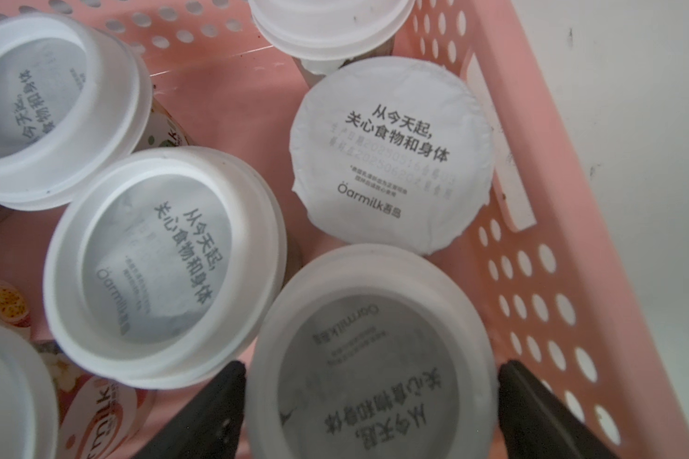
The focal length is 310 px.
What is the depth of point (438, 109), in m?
0.115
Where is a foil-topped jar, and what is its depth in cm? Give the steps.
Location: (389, 152)
Opposite edges: (289, 136), (494, 169)
Size in pixels = √((494 - 289)² + (169 - 136)²) = 208 px
Actual size ≈ 7.2 cm
Distance from the camera = focal length · actual size / size in pixels = 310 · 7.2 / 208 = 10.7 cm
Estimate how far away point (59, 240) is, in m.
0.096
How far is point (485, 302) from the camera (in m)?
0.160
